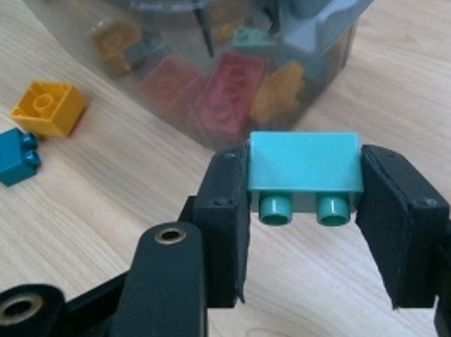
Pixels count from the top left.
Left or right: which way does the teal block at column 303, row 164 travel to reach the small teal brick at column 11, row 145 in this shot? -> left
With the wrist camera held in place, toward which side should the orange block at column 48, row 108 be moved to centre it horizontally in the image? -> right
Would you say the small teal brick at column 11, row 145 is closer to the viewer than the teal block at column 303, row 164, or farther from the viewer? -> farther
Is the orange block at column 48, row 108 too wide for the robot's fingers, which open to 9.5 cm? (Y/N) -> N
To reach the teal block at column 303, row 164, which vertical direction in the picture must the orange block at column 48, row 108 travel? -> down
